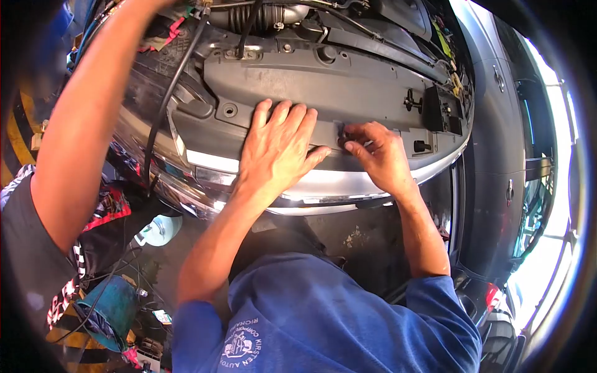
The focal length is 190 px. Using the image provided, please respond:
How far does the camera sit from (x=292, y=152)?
0.245 metres

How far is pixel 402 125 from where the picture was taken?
406mm

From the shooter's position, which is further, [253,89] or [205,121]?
[253,89]

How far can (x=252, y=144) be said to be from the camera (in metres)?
0.242

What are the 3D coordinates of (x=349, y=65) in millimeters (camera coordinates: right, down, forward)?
(109, -232, 302)

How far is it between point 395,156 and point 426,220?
0.125m

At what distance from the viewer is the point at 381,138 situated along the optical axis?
0.798ft

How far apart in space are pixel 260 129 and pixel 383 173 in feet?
0.602

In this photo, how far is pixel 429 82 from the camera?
15.45 inches

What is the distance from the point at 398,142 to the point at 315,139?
0.420ft

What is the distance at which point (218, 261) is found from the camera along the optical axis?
0.246 m

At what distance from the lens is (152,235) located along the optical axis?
742mm

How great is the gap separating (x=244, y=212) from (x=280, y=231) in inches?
16.75

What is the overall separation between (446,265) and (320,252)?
14.22 inches

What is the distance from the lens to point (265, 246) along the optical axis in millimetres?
563

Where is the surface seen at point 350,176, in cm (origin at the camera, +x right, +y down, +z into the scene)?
(12.9, -2.2, 40.9)

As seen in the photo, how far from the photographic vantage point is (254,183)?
24.7 cm

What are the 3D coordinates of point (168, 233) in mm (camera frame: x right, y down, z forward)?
(-647, 247, 817)

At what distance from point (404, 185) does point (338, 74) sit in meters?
0.229
